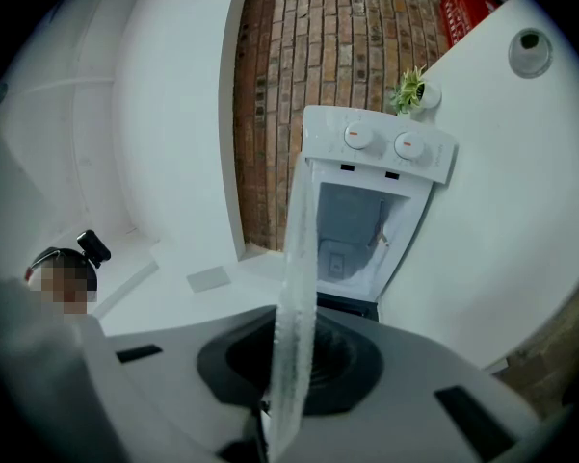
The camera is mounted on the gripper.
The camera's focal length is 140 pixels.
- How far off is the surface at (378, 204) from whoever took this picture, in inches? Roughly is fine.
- roughly 17 inches
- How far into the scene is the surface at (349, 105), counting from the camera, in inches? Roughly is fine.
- roughly 16 inches
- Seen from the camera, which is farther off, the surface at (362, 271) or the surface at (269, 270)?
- the surface at (269, 270)
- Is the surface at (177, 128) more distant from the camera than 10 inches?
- yes
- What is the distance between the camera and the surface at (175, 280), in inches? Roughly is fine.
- roughly 32 inches
